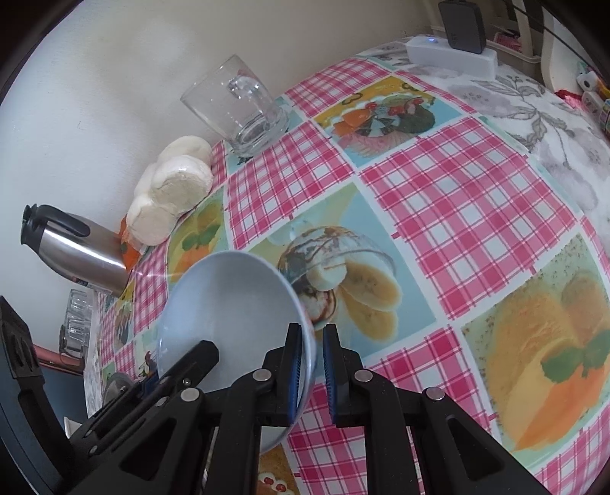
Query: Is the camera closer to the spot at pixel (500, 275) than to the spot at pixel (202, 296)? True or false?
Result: true
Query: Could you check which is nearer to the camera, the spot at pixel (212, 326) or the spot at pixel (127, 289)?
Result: That's the spot at pixel (212, 326).
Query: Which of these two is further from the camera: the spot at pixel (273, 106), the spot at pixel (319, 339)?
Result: The spot at pixel (273, 106) is further.
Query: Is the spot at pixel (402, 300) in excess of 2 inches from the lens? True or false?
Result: true
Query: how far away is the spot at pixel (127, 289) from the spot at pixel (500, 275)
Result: Around 20.5 inches.
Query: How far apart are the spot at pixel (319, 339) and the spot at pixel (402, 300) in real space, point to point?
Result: About 2.3 inches, straight-line.
